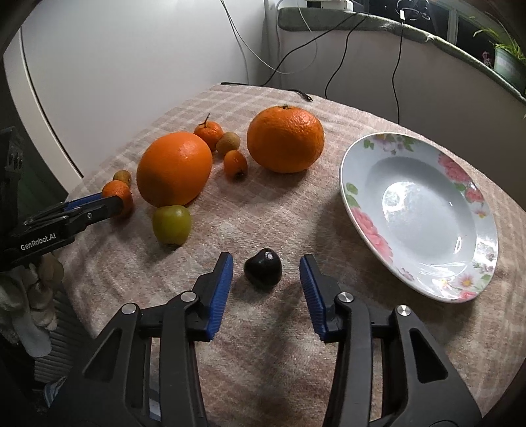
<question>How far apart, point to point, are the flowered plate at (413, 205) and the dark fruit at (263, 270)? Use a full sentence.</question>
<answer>A straight line from the flowered plate at (413, 205) to the dark fruit at (263, 270) would be 15.0 centimetres long.</answer>
